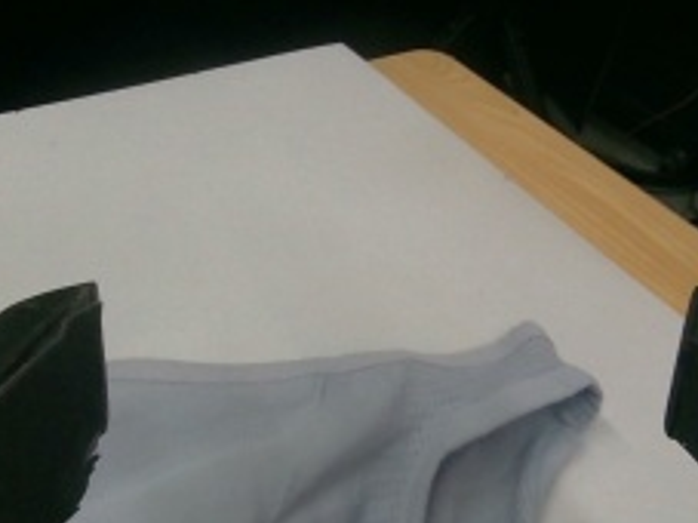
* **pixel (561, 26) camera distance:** 138.5 cm
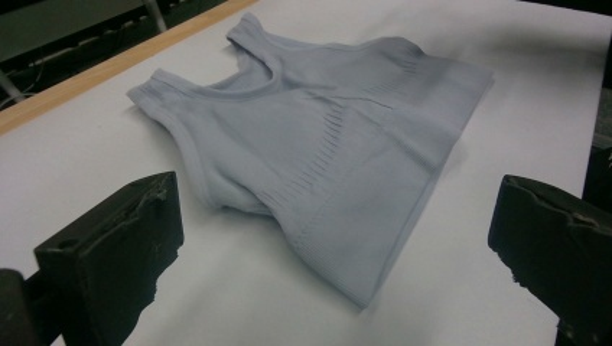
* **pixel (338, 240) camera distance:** 21.0 cm
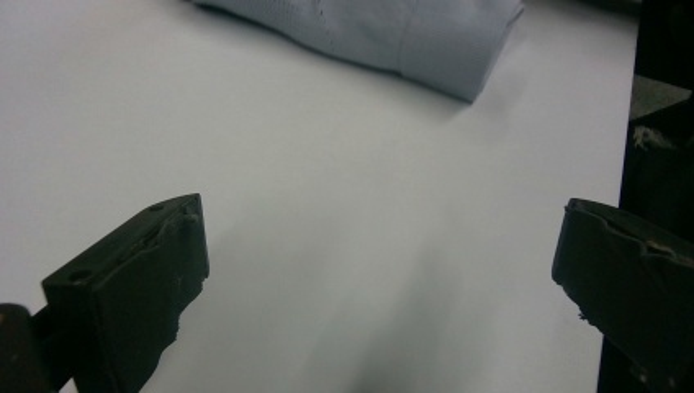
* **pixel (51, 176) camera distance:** 18.6 cm
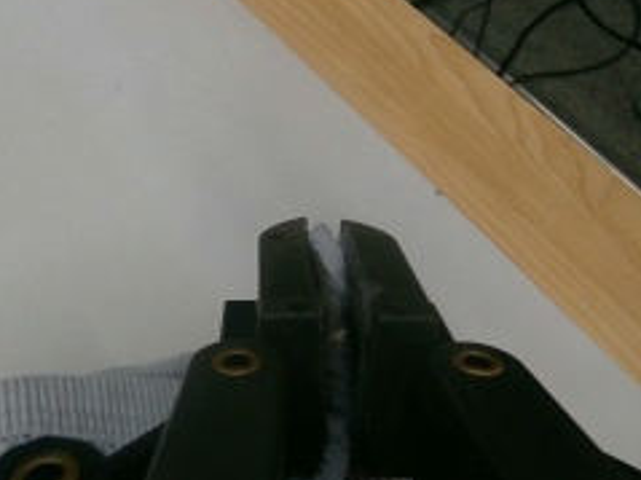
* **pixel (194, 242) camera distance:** 23.0 cm
